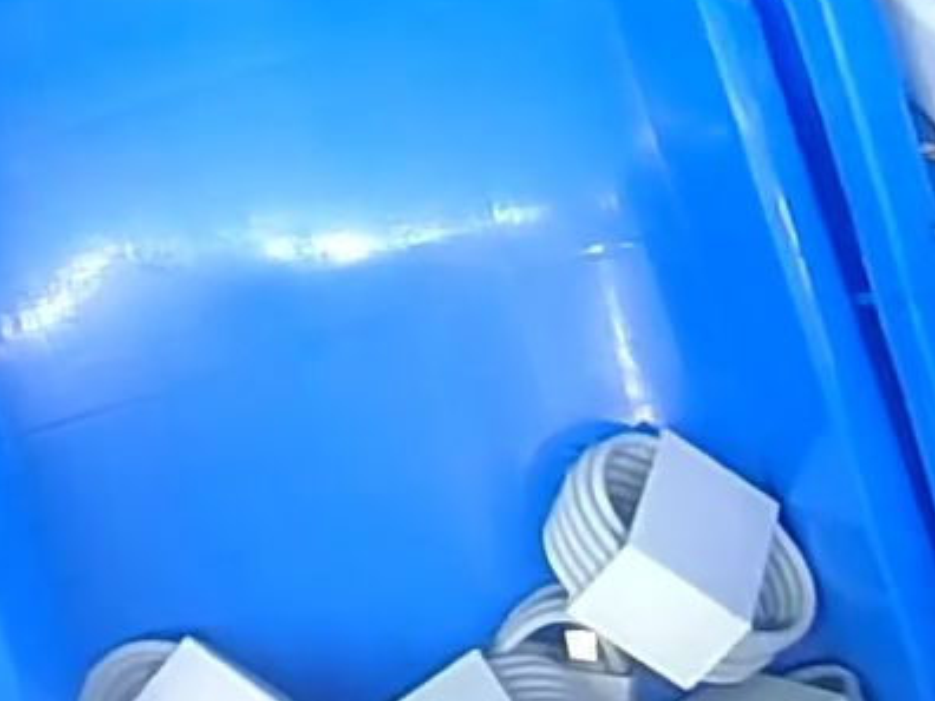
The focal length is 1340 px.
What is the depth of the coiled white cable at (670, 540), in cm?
33.0
